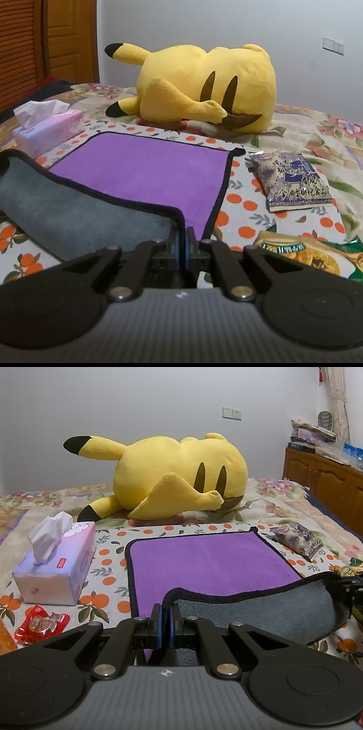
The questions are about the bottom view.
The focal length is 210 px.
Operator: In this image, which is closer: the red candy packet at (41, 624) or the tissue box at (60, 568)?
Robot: The red candy packet.
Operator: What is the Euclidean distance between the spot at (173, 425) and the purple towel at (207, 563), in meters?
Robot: 1.413 m.
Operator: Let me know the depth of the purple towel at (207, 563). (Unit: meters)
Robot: 0.354 m.
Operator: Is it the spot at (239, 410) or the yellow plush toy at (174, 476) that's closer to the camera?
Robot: The yellow plush toy at (174, 476).
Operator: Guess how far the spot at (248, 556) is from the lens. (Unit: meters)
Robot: 0.381 m.
